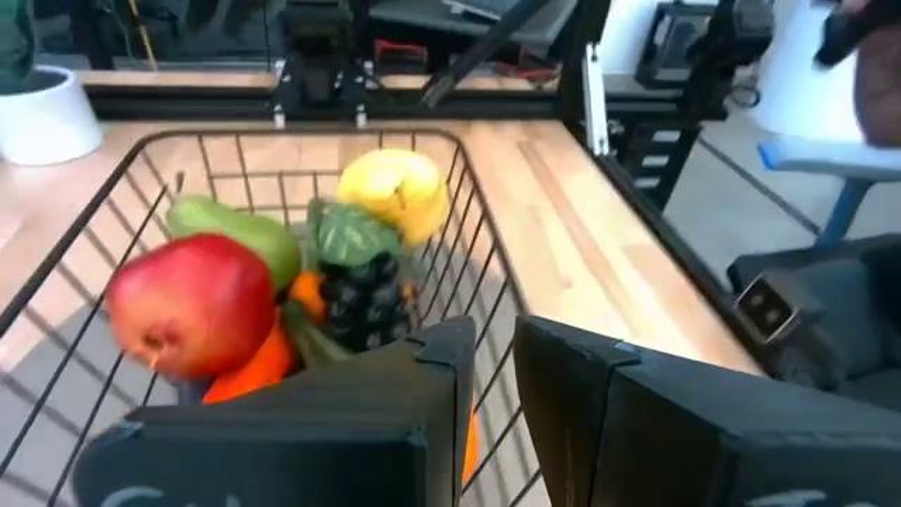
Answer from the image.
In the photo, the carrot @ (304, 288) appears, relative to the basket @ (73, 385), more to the right.
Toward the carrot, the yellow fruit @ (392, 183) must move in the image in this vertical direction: down.
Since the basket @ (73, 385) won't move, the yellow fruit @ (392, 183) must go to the left in the image to meet it.
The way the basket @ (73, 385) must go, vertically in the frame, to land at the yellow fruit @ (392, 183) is up.
